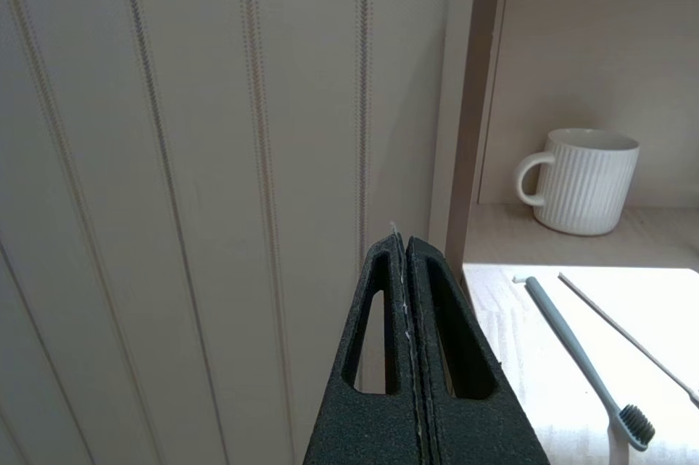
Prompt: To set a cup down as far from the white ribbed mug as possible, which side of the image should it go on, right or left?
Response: left

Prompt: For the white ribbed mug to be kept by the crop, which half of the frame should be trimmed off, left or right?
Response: left

